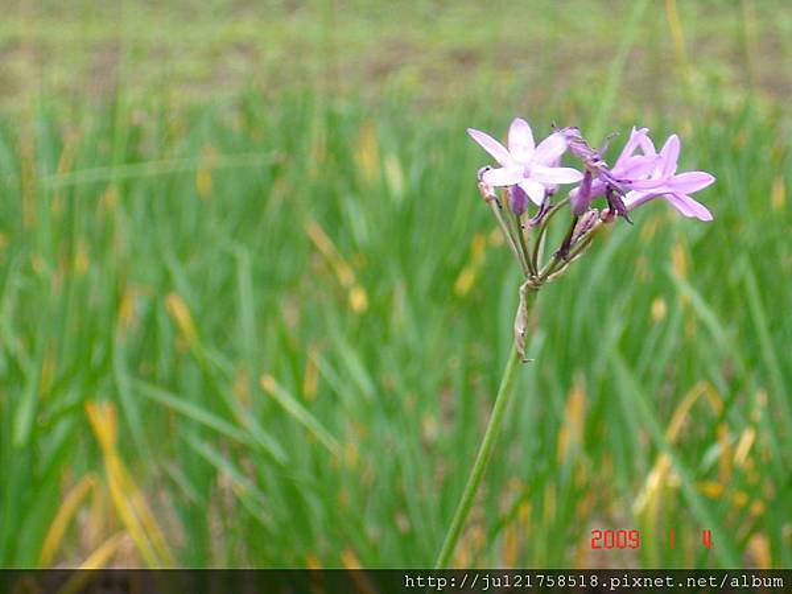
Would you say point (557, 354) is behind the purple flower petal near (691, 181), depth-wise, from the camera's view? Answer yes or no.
Yes
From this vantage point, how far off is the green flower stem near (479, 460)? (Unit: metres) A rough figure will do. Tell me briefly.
The green flower stem near (479, 460) sits about 0.52 m away.
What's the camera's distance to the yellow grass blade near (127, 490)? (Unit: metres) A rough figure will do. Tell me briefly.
About 0.94 m.
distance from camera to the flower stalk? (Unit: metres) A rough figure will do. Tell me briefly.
Depth: 0.53 m.
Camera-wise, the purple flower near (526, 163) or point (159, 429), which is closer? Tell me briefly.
The purple flower near (526, 163), I think.
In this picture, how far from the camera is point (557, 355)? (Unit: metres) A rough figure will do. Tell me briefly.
Depth: 0.97 m.
